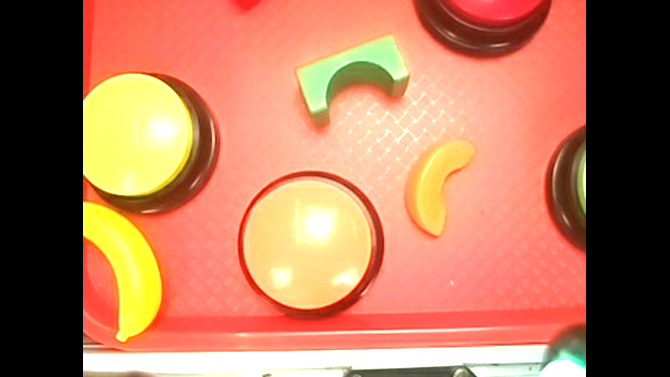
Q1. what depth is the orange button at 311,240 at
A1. approx. 27.6 cm

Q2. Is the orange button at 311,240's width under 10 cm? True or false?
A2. true

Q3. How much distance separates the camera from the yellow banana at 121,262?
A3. approx. 28.9 cm

